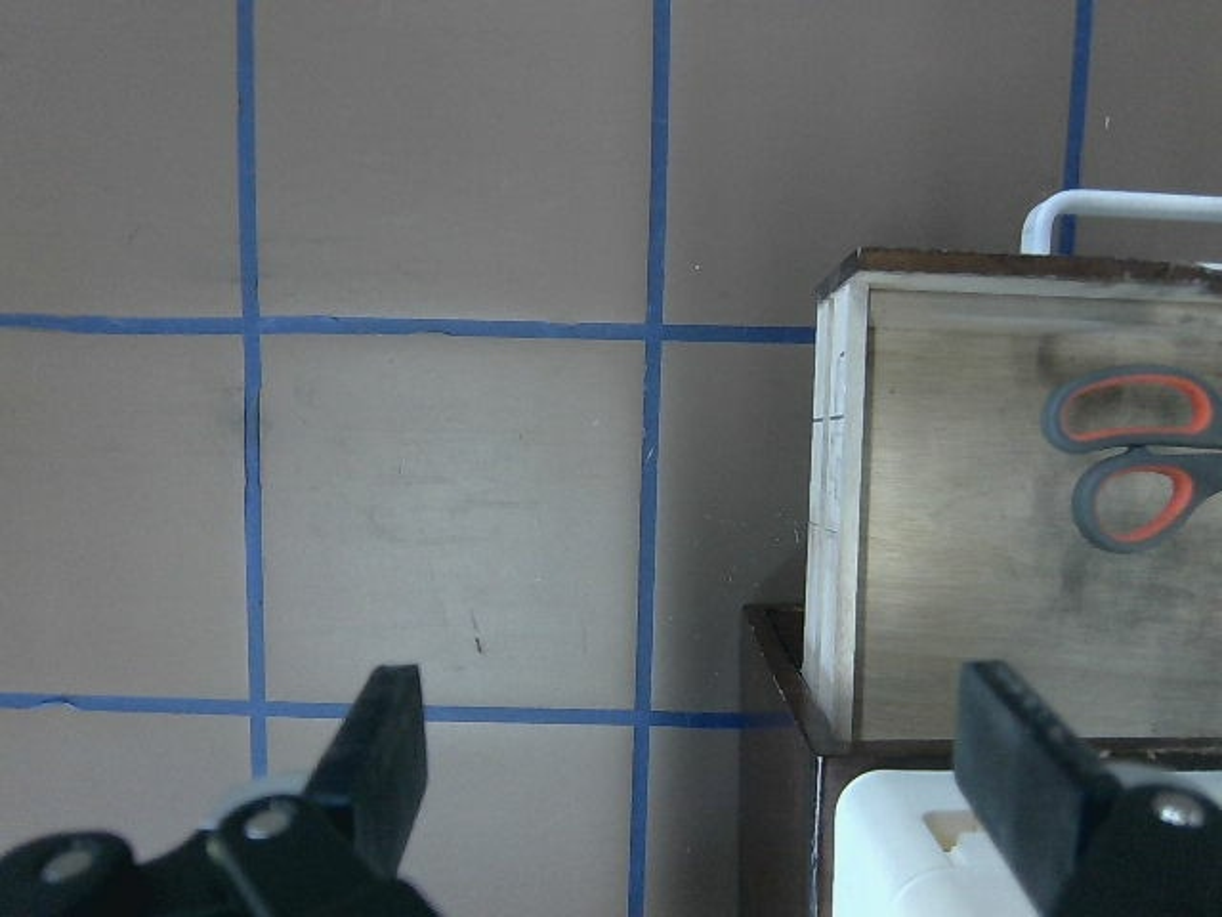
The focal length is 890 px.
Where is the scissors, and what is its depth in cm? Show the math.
Position in the image: (1194, 472)
Edge pixels: (1115, 366), (1173, 532)
Size in pixels = √((1173 − 1115)² + (532 − 366)²) = 176 px
Physical size ≈ 8.2 cm
Depth = focal length × physical size ÷ size in pixels = 890 × 8.2 ÷ 176 = 41.5 cm
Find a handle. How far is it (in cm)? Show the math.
Position in the image: (1072, 392)
Edge pixels: (1129, 367), (1132, 444)
Size in pixels = √((1132 − 1129)² + (444 − 367)²) = 77 px
Physical size ≈ 3.6 cm
Depth = focal length × physical size ÷ size in pixels = 890 × 3.6 ÷ 77 = 41.6 cm
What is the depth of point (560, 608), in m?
0.544
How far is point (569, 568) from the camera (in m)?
0.542
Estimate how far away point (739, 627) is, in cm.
54.4
